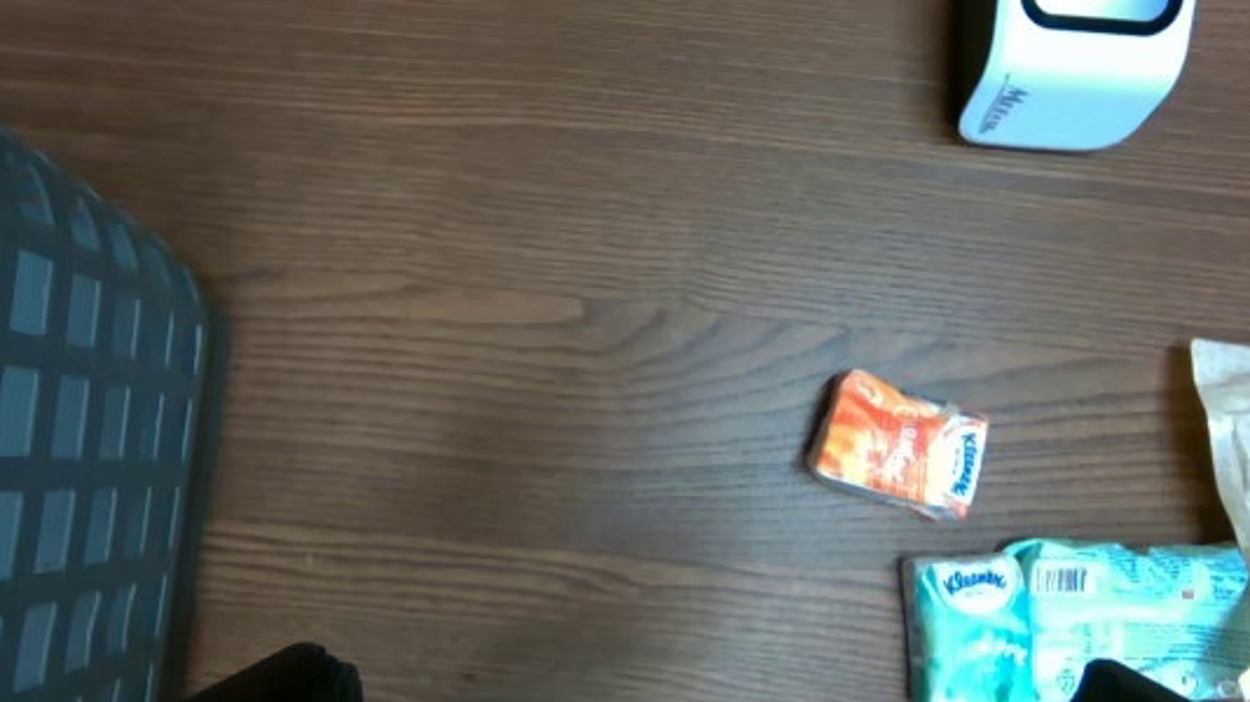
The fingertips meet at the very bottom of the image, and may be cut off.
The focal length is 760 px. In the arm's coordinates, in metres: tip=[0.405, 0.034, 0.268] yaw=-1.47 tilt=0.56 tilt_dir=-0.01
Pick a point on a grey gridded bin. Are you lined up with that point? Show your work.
Grey gridded bin: at (83, 317)
Spot straight below the gripper: (666, 550)
Gap right in the image ≈ -0.191 m
Gap up in the image ≈ 0.080 m
Image right, in the arm's axes = (cos(yaw), sin(yaw)) = (cos(-1.47), sin(-1.47)) = (0.101, -0.995)
Image up, in the arm's axes = (-sin(yaw), cos(yaw)) = (0.995, 0.101)
Move = gap right · image right + gap up · image up = -0.191 · (0.101, -0.995) + 0.080 · (0.995, 0.101) = (0.060, 0.198) m
Goal = tip + move = (0.405, 0.034) + (0.060, 0.198) = (0.465, 0.232) m
Length of the move = √(0.060² + 0.198²) = 0.207 m
Lined up (within 0.02 m)? 0.207 ≥ 0.02, so no
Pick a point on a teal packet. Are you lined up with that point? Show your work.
Teal packet: at (963, 593)
Spot straight below the gripper: (666, 550)
Gap right in the image ≈ 0.135 m
Gap up in the image ≈ -0.017 m
Image right, in the arm's axes = (cos(yaw), sin(yaw)) = (cos(-1.47), sin(-1.47)) = (0.101, -0.995)
Image up, in the arm's axes = (-sin(yaw), cos(yaw)) = (0.995, 0.101)
Move = gap right · image right + gap up · image up = 0.135 · (0.101, -0.995) + (-0.017) · (0.995, 0.101) = (-0.003, -0.136) m
Goal = tip + move = (0.405, 0.034) + (-0.003, -0.136) = (0.402, -0.102) m
Length of the move = √((-0.003)² + (-0.136)²) = 0.136 m
Lined up (within 0.02 m)? 0.136 ≥ 0.02, so no
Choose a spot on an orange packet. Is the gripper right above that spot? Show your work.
Orange packet: at (900, 448)
Spot straight below the gripper: (666, 550)
Gap right in the image ≈ 0.105 m
Gap up in the image ≈ 0.049 m
Image right, in the arm's axes = (cos(yaw), sin(yaw)) = (cos(-1.47), sin(-1.47)) = (0.101, -0.995)
Image up, in the arm's axes = (-sin(yaw), cos(yaw)) = (0.995, 0.101)
Move = gap right · image right + gap up · image up = 0.105 · (0.101, -0.995) + 0.049 · (0.995, 0.101) = (0.059, -0.100) m
Goal = tip + move = (0.405, 0.034) + (0.059, -0.100) = (0.464, -0.066) m
Length of the move = √(0.059² + (-0.100)²) = 0.116 m
Lined up (within 0.02 m)? 0.116 ≥ 0.02, so no
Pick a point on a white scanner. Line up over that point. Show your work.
White scanner: at (1070, 80)
Spot straight below the gripper: (666, 550)
Gap right in the image ≈ 0.177 m
Gap up in the image ≈ 0.214 m
Image right, in the arm's axes = (cos(yaw), sin(yaw)) = (cos(-1.47), sin(-1.47)) = (0.101, -0.995)
Image up, in the arm's axes = (-sin(yaw), cos(yaw)) = (0.995, 0.101)
Move = gap right · image right + gap up · image up = 0.177 · (0.101, -0.995) + 0.214 · (0.995, 0.101) = (0.231, -0.155) m
Goal = tip + move = (0.405, 0.034) + (0.231, -0.155) = (0.636, -0.121) m
Length of the move = √(0.231² + (-0.155)²) = 0.278 m
Lined up already (within 0.02 m)? 0.278 ≥ 0.02, so no
